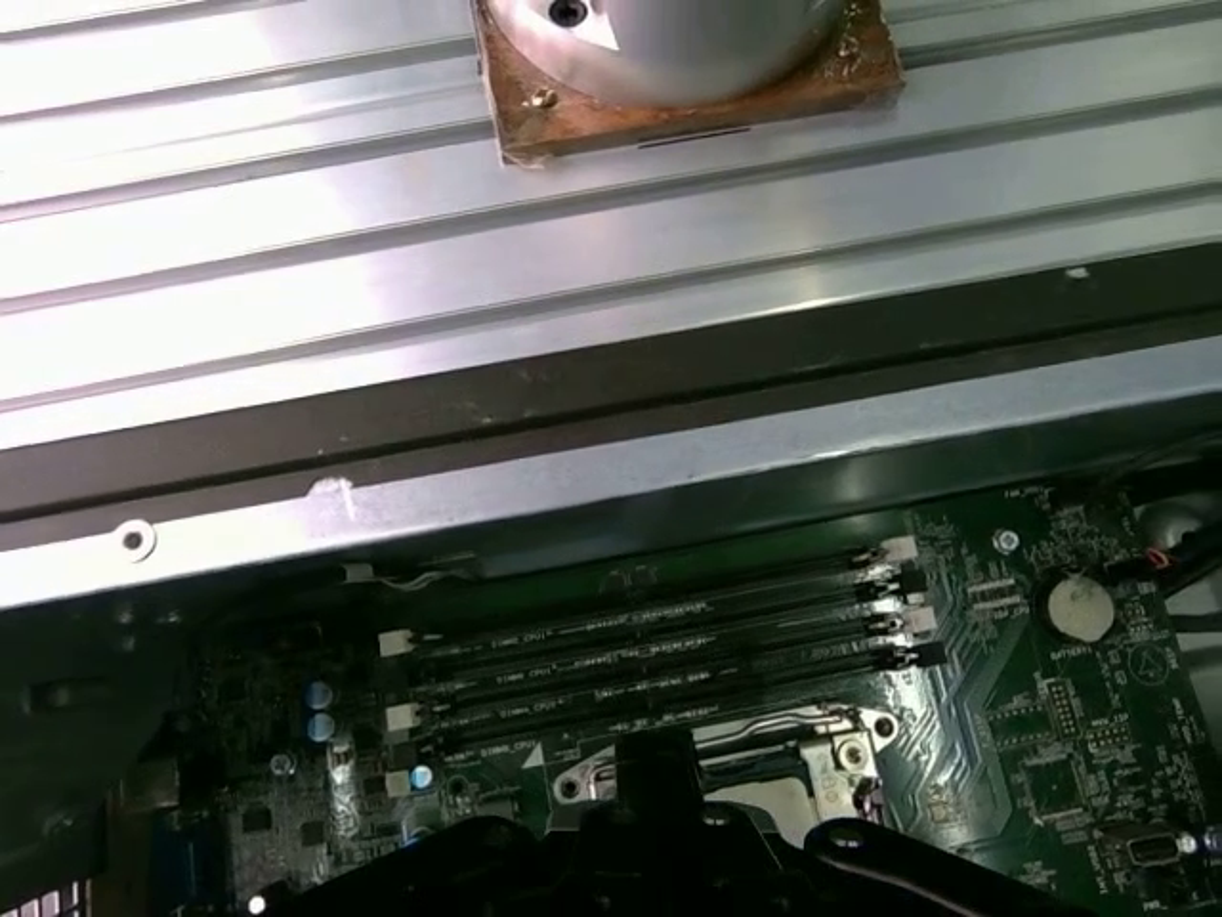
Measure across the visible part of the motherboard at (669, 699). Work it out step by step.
Real span ~ 30.6 cm
Edges: (191, 699), (1196, 701)
Span in pixels = sqrt((1196 - 191)**2 + (701 - 699)**2) = 1005 px
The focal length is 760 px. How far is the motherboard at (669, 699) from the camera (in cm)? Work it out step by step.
Depth = focal length * real span / span in pixels = 760 * 30.6 / 1005 = 23.1 cm
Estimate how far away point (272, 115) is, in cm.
30.0
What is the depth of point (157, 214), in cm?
28.9
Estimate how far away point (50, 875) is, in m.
0.172
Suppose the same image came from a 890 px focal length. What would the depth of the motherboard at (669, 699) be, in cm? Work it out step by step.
Depth = focal length * real span / span in pixels = 890 * 30.6 / 1005 = 27.1 cm
